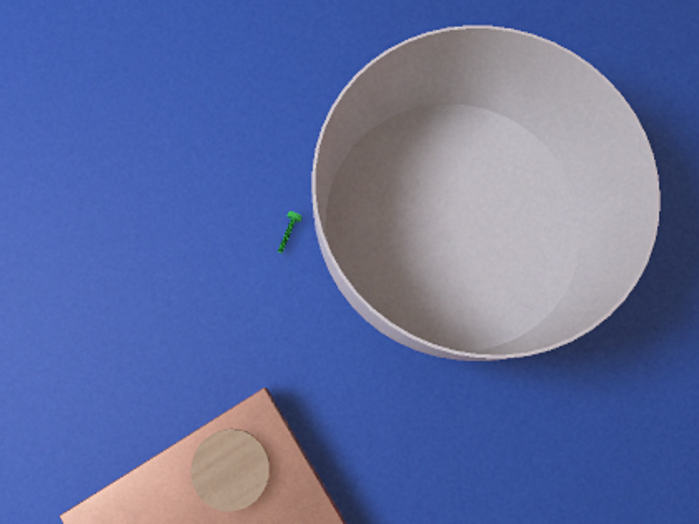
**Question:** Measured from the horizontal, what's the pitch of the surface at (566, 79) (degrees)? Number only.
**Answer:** 89

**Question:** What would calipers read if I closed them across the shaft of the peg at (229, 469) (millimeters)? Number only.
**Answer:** 33

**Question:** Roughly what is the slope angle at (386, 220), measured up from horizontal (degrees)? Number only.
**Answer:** 0

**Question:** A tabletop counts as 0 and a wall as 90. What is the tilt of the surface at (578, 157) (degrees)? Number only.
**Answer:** 82

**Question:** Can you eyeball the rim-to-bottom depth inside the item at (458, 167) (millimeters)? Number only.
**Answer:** 65

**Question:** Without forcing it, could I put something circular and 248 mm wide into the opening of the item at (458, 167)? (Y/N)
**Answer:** N.

